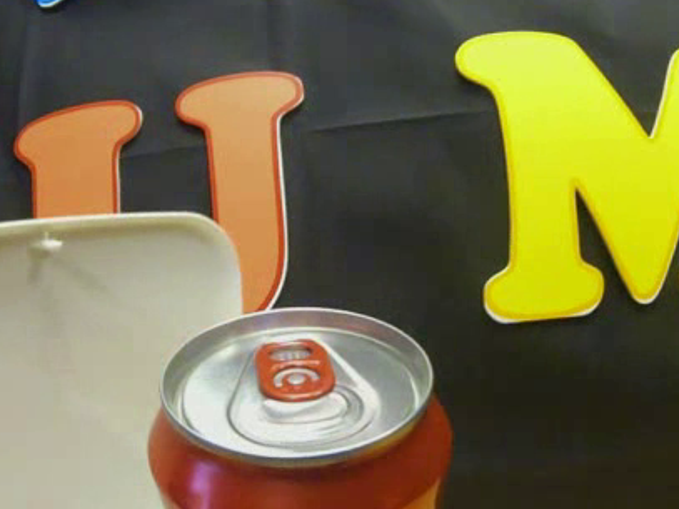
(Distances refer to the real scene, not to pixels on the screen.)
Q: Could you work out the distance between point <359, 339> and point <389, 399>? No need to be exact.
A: approx. 2 cm
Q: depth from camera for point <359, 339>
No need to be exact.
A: approx. 11 cm
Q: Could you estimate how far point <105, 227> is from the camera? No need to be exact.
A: approx. 19 cm
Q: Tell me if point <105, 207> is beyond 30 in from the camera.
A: no
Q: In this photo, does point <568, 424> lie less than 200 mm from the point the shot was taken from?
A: no
